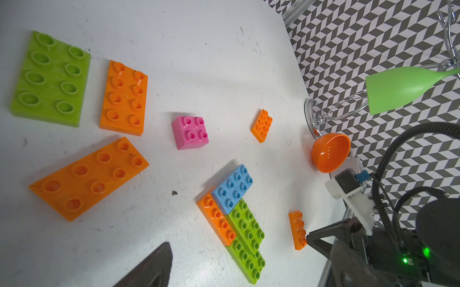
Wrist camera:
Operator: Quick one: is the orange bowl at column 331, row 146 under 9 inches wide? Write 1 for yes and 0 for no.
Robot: 1
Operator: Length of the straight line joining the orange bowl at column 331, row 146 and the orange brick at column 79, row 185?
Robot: 19.7 inches.
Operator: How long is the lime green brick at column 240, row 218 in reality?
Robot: 2.4 inches.
